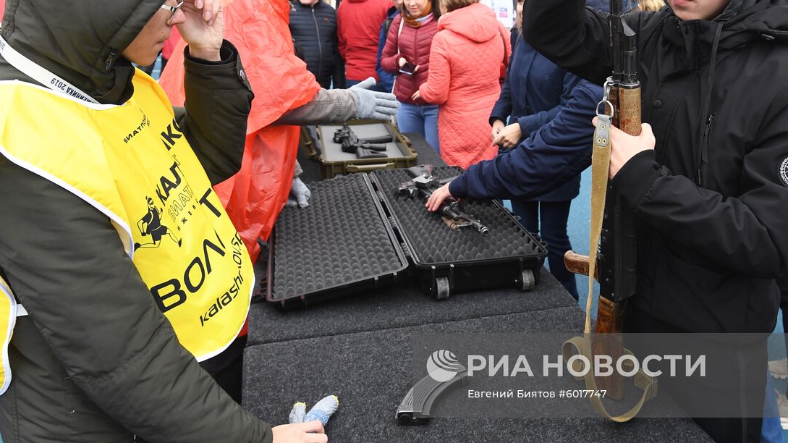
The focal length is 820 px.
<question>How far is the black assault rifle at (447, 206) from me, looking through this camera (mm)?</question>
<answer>2413 millimeters</answer>
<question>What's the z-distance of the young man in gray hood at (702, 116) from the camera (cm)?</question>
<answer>167.2 centimeters</answer>
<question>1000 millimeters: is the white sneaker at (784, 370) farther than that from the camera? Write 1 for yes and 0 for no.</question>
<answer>1</answer>
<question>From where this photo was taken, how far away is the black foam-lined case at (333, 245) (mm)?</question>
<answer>2273 millimeters</answer>
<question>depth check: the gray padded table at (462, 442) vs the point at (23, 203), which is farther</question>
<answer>the gray padded table at (462, 442)</answer>
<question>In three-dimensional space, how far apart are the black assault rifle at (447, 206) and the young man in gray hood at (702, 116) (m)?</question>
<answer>0.935 meters</answer>
